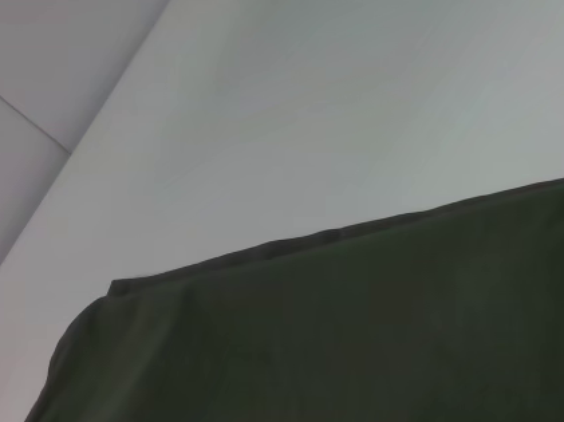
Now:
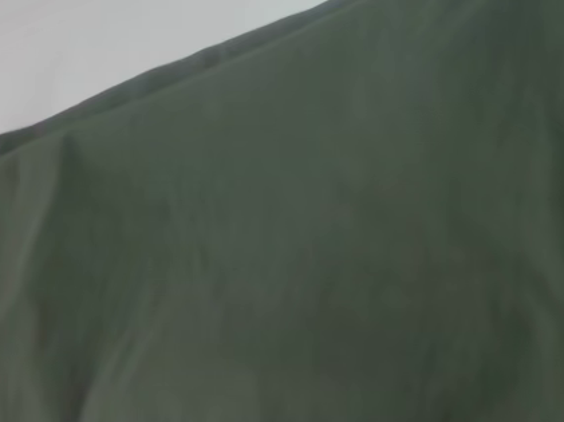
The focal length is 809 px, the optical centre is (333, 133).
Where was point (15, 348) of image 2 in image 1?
out of view
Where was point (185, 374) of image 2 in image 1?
out of view
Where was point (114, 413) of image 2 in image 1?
out of view
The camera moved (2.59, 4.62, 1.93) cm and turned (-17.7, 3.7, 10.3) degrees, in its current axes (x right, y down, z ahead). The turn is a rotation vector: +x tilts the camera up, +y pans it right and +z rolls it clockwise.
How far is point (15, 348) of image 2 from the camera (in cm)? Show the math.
Match in image 1: out of view, so can't triangulate
Depth by eye ≈ 49.1 cm
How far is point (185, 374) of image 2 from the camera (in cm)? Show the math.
Match in image 1: out of view, so can't triangulate
Depth by eye ≈ 37.8 cm
